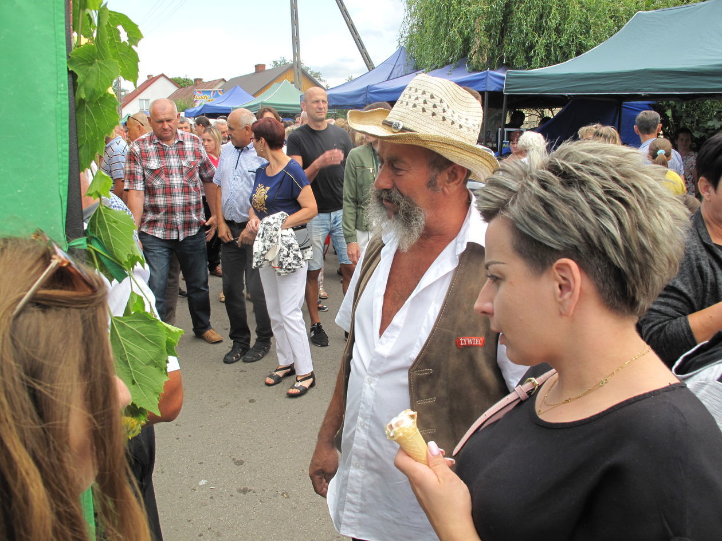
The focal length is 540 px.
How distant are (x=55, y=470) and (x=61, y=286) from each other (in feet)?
0.85

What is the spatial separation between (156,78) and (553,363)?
73442 millimetres

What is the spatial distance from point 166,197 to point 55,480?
13.6 ft

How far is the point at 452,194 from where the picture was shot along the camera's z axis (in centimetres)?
187

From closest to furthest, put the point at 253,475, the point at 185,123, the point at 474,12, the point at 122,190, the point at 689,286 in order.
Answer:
1. the point at 689,286
2. the point at 253,475
3. the point at 122,190
4. the point at 185,123
5. the point at 474,12

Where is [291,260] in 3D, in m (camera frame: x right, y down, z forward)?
(-0.51, -0.07, 3.91)

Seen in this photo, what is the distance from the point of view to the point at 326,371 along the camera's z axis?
4523mm

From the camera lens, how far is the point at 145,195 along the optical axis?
4.58 m

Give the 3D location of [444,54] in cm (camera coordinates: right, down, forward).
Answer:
(231, -599, 1494)

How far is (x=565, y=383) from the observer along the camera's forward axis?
1138mm

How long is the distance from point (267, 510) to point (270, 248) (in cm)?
177

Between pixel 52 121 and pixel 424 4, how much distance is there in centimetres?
1655

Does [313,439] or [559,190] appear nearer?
[559,190]

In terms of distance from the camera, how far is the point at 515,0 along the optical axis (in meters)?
14.2

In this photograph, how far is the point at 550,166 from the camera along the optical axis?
3.75ft

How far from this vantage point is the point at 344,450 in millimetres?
1855

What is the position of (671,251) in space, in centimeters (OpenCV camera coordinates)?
(60, -4, 104)

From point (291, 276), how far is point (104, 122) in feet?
9.78

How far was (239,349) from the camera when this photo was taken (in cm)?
484

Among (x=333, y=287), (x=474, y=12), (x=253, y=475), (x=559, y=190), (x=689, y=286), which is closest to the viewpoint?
(x=559, y=190)

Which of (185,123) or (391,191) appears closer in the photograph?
(391,191)

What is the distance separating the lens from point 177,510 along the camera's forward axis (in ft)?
9.43
